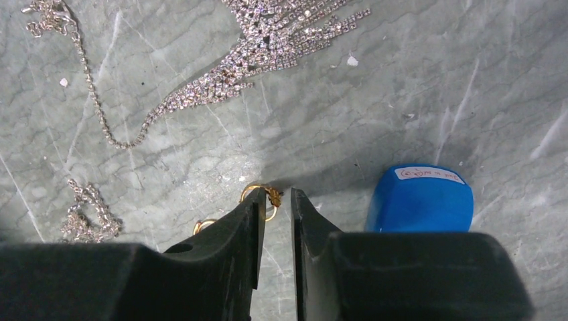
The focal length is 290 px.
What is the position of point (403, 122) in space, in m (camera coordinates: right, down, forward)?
(0.053, -0.017, 0.133)

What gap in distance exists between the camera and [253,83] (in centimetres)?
13.1

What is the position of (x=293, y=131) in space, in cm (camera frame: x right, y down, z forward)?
(0.2, -1.3, 13.9)

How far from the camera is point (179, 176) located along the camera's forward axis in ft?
0.509

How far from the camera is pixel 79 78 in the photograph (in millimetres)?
135

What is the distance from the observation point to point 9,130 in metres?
0.150

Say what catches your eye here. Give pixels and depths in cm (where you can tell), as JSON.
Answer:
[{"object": "blue block", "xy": [420, 198], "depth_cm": 12.8}, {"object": "sparkling necklace", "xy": [268, 34]}, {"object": "small chain", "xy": [83, 208]}, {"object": "gold ring", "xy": [272, 194]}]

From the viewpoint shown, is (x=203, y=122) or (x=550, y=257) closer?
(x=203, y=122)

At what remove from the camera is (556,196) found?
0.474 ft

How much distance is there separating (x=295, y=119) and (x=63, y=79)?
11.1 centimetres

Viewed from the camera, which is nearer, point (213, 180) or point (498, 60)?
point (498, 60)

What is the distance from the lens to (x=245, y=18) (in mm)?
119

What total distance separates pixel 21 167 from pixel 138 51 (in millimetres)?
103

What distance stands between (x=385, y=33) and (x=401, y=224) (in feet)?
0.275

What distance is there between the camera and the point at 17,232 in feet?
0.600

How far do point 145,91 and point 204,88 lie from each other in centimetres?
2.9

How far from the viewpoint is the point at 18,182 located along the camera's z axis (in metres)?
0.165

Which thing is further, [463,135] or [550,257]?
[550,257]
